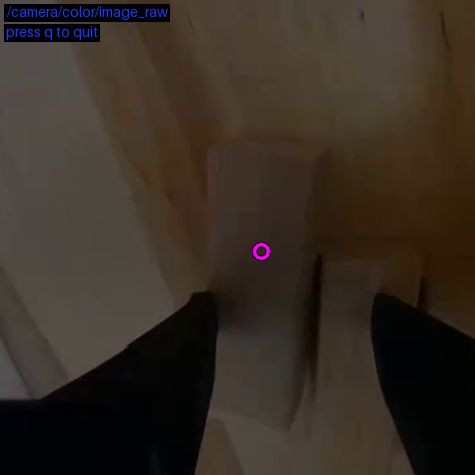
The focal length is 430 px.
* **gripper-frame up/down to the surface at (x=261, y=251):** 0.019 m up
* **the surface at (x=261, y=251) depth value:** 0.099 m
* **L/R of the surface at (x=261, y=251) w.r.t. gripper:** Left
